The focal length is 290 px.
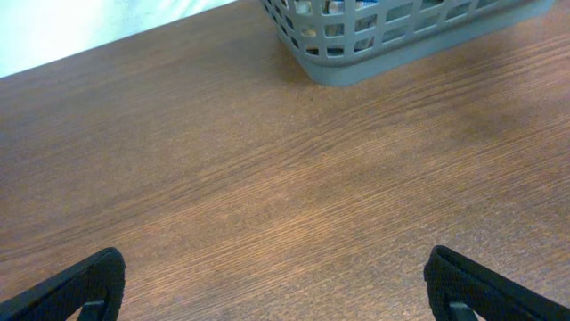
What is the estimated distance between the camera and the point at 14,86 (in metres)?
0.485

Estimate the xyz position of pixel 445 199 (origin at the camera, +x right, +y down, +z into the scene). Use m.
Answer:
(0.127, 0.030, 0.228)

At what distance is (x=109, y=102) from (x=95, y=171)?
0.130m

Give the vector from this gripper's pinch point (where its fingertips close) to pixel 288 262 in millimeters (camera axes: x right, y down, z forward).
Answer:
(3, 43, 123)

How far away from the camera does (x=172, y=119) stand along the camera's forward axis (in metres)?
0.352

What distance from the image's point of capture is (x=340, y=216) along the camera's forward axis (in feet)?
0.771

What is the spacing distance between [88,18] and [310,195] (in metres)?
0.521

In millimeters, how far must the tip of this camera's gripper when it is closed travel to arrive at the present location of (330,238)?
137

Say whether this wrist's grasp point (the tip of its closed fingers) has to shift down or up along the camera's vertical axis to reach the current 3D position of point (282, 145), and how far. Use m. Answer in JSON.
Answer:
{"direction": "up", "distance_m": 0.049}

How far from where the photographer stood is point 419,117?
11.29 inches

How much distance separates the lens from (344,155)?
27.3 cm

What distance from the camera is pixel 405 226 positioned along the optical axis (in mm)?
221

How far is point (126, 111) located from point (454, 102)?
1.284 ft

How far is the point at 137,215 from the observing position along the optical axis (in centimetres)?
27.0

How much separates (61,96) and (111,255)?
47.5 cm

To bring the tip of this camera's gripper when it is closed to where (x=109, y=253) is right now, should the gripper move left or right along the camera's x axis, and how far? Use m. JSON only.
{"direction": "left", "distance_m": 0.049}

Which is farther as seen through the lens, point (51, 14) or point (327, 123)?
point (51, 14)

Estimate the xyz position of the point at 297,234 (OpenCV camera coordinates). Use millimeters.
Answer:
(9, 59, 231)

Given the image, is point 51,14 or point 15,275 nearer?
point 15,275

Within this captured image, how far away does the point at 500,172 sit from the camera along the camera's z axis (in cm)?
23.5

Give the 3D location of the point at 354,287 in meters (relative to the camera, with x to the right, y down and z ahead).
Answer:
(0.048, 0.088, 0.200)

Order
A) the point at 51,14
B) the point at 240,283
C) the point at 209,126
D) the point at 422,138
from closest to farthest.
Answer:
1. the point at 240,283
2. the point at 422,138
3. the point at 209,126
4. the point at 51,14

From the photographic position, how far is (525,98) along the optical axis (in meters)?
0.279

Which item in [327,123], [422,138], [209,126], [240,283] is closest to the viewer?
[240,283]

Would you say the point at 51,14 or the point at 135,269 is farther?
the point at 51,14

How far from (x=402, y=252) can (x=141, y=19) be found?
57.2cm

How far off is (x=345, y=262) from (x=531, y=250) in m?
0.126
